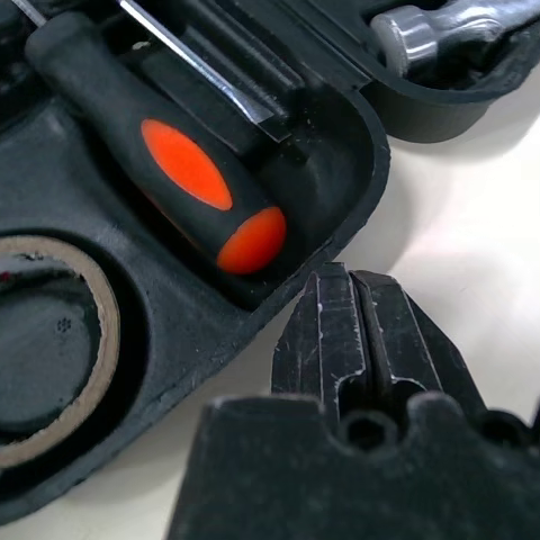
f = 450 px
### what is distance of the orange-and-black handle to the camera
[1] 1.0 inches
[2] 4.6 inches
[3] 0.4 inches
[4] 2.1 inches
2

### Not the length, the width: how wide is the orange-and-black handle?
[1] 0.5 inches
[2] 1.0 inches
2

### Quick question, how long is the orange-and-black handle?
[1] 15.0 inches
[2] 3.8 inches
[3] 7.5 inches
2

